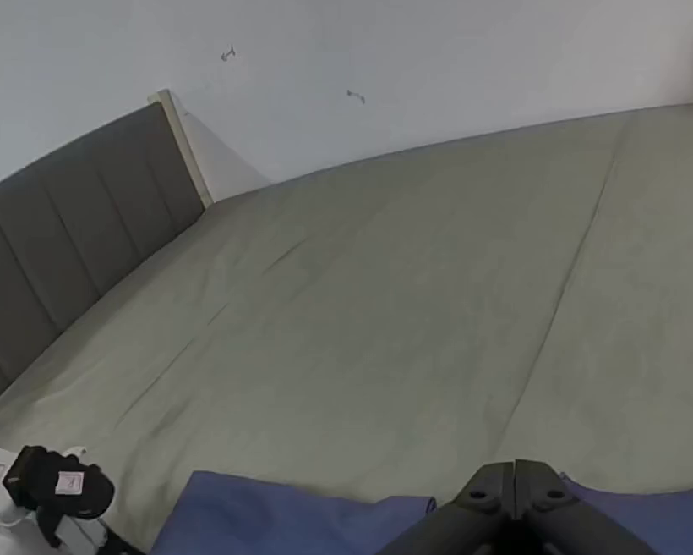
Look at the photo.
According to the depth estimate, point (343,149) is 49.9 inches from the camera.
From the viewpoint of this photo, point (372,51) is 43.2 inches away.
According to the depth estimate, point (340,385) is 17.9 inches from the camera.
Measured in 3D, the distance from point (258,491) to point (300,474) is 1.5 inches.
